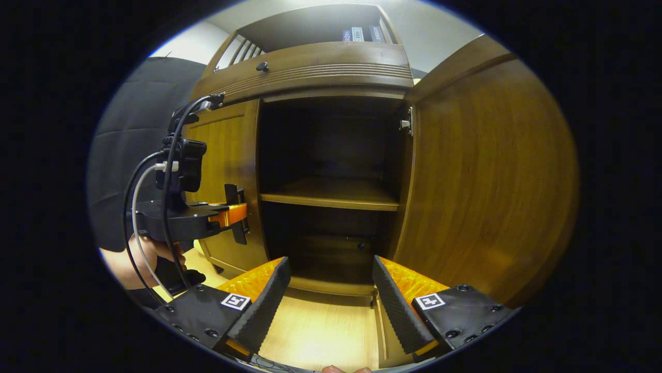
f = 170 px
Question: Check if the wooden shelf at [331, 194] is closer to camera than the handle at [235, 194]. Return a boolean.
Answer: false

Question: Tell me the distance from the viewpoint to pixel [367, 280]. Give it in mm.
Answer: 407 millimetres

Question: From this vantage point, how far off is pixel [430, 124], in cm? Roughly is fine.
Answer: 16 centimetres

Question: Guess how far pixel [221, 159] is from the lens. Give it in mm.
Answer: 298 millimetres

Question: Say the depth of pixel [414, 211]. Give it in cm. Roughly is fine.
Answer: 22 centimetres

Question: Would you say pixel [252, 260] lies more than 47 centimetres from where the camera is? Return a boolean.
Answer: false

